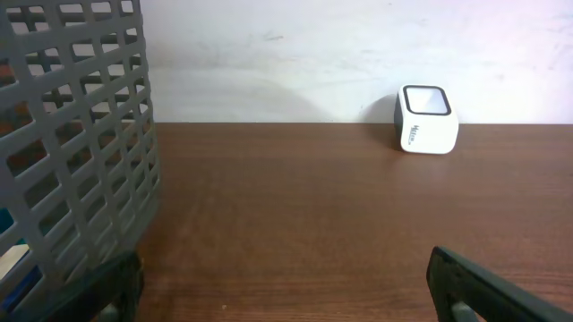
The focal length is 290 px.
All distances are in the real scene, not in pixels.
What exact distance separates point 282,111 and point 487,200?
15.77 inches

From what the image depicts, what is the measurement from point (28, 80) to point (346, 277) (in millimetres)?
290

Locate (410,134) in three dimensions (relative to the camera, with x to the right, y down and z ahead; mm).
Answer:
(211, -46, 495)

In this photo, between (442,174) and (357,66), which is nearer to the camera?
(442,174)

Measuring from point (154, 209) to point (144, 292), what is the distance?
114mm

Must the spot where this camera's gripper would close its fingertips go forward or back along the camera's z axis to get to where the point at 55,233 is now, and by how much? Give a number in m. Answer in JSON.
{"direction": "forward", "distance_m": 0.094}

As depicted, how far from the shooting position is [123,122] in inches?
10.84

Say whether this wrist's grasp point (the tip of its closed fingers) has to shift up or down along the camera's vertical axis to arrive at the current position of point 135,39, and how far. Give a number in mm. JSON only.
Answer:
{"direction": "up", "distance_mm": 146}

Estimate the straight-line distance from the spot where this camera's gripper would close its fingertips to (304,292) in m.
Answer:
0.204

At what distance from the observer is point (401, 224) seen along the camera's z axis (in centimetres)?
35.5

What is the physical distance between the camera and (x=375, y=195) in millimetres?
406

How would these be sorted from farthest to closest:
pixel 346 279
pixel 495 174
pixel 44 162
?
1. pixel 495 174
2. pixel 346 279
3. pixel 44 162

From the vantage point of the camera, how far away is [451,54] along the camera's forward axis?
0.553 metres

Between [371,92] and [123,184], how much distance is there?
0.490m

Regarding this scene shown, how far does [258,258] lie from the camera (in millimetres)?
314

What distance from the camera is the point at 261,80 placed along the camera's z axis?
0.592 metres

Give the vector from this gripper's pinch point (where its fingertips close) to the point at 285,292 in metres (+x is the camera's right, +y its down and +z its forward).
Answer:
(-0.001, 0.091, 0.182)

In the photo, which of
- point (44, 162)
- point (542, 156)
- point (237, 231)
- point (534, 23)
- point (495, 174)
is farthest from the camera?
point (534, 23)

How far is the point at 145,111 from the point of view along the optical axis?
304mm

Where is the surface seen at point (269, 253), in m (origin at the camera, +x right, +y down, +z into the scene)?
(-0.020, 0.101, 0.319)

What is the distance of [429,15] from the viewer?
52.0cm

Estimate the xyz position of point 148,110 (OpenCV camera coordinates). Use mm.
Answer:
(-148, -55, 308)

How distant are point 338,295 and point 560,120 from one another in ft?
2.194

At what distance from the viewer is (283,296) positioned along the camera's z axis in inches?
10.78

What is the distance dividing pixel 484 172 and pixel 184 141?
1.704 ft

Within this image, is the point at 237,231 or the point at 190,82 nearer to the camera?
the point at 237,231

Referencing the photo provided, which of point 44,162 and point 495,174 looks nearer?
point 44,162
